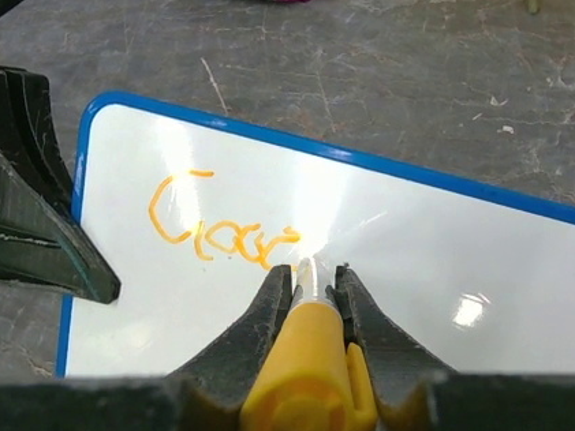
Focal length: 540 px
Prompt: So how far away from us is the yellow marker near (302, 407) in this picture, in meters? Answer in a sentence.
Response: Relative to the camera, the yellow marker near (302, 407) sits at a depth of 0.07 m.

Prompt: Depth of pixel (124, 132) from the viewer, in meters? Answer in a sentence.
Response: Seen from the camera, pixel (124, 132) lies at a depth of 0.25 m.

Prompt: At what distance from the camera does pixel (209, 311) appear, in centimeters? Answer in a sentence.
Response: Looking through the camera, pixel (209, 311) is about 25 cm away.

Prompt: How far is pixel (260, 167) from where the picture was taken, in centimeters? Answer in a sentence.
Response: The z-distance from the camera to pixel (260, 167) is 23 cm.

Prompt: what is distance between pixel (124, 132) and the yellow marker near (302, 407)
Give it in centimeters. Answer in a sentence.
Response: The vector from pixel (124, 132) to the yellow marker near (302, 407) has a length of 21 cm.

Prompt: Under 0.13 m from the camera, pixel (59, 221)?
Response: no

